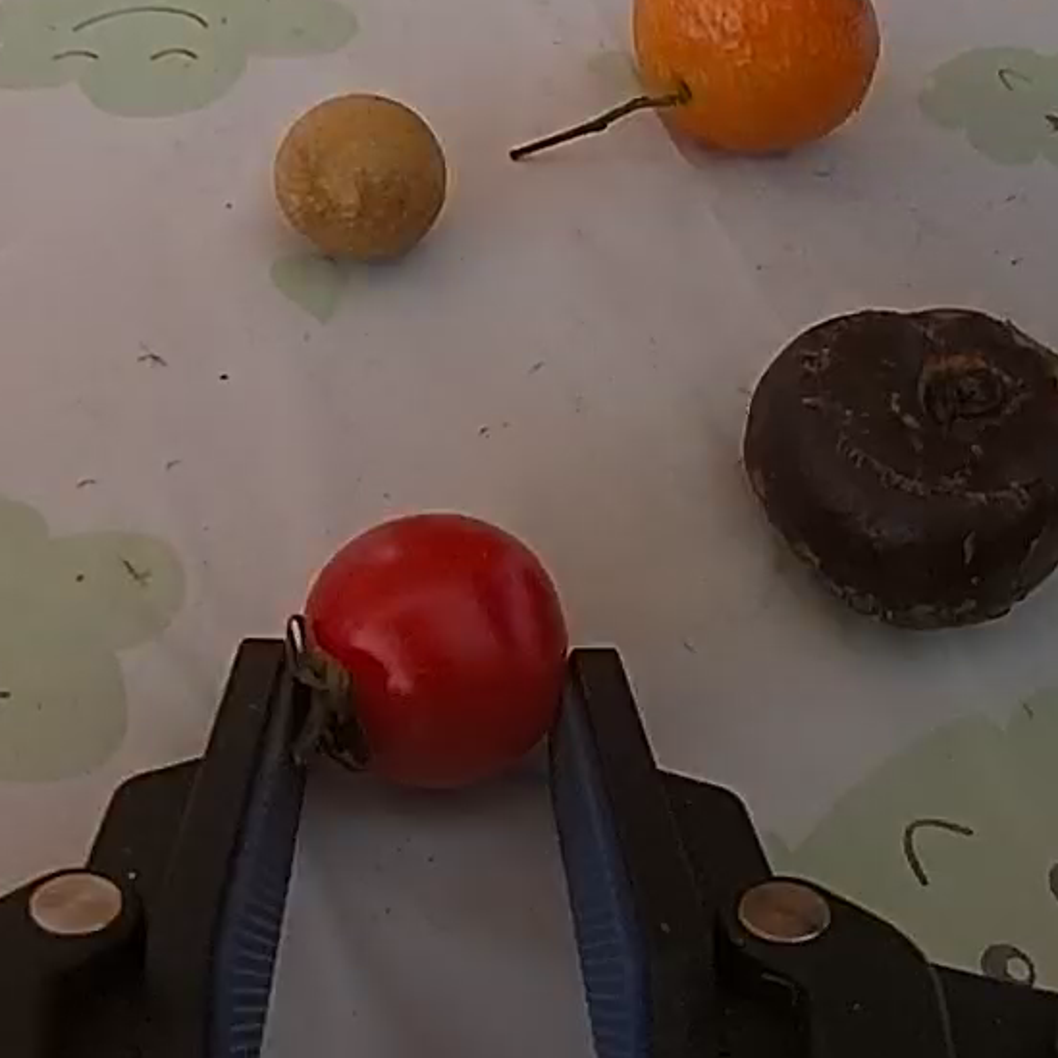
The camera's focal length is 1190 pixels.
- Reading the image from its top edge downward, does the pale round fruit at x=359, y=180 come before the red tomato at x=434, y=613?
A) no
B) yes
- B
- If y counts upward from the bottom of the image, does max(y of the red tomato at x=434, y=613, y of the pale round fruit at x=359, y=180) equal the y of the red tomato at x=434, y=613?
A) no
B) yes
- A
- Does a rightward nudge carry the pale round fruit at x=359, y=180 toward the centre or away from the centre of the image?
A) away from the centre
B) toward the centre
- B
